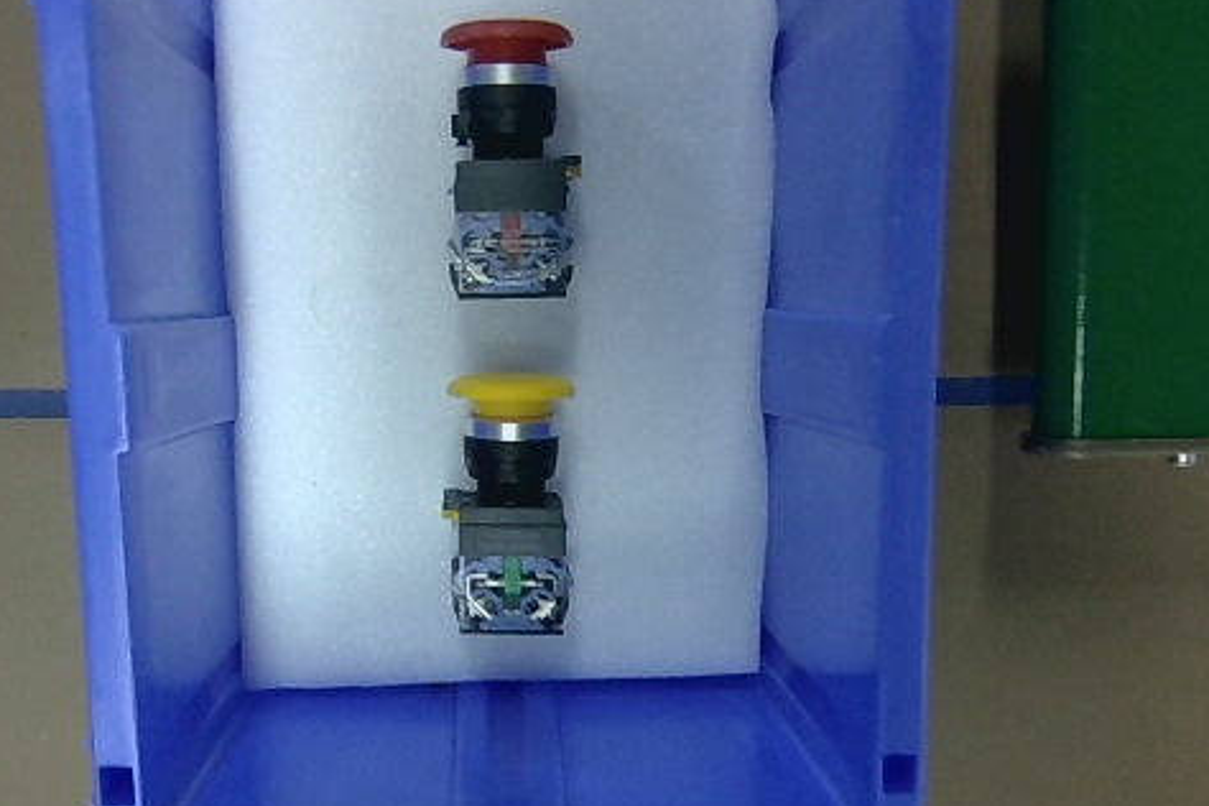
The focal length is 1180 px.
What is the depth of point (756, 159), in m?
0.37
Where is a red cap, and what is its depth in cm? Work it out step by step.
Location: (490, 42)
Endpoints: (442, 43), (572, 38)
Span in pixels = sqrt((572 - 442)^2 + (43 - 38)^2) = 130 px
Actual span ≈ 3.7 cm
Distance = focal length * actual span / span in pixels = 1180 * 3.7 / 130 = 33.6 cm
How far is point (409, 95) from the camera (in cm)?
36.4
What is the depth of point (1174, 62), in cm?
32.9
